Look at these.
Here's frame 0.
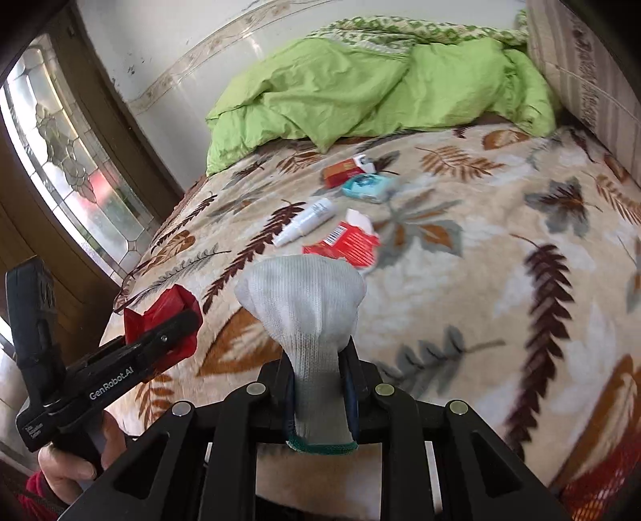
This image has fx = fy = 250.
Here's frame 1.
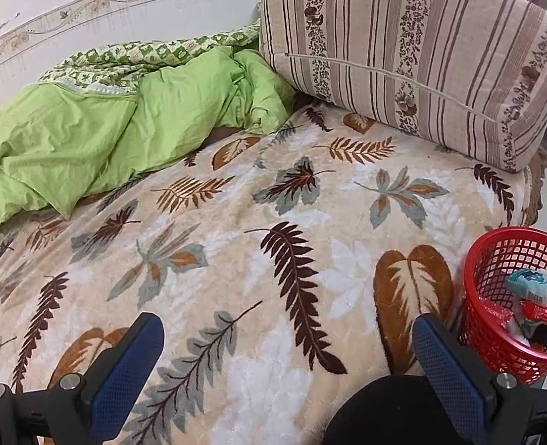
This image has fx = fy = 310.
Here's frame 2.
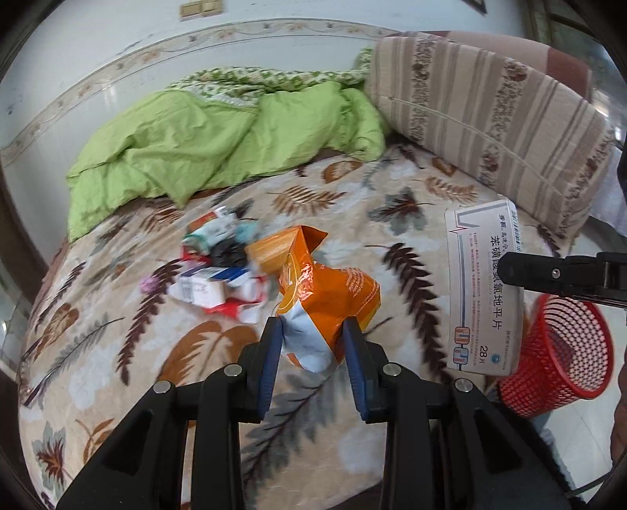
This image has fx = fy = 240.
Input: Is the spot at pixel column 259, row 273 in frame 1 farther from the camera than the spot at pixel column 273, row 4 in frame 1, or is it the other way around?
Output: the spot at pixel column 273, row 4 in frame 1
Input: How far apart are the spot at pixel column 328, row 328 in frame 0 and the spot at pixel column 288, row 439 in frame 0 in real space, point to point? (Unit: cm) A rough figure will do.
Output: 5 centimeters
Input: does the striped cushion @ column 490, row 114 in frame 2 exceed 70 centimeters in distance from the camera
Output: no
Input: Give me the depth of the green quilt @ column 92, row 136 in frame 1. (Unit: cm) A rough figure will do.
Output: 61 centimeters
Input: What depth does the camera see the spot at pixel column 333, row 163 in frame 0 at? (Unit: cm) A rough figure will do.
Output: 47 centimeters
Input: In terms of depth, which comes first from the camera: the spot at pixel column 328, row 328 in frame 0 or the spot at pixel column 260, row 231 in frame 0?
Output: the spot at pixel column 328, row 328 in frame 0
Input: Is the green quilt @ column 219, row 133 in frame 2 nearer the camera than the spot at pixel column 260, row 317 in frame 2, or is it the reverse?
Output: the spot at pixel column 260, row 317 in frame 2
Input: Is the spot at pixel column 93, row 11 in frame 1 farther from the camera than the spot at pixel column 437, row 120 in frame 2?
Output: yes
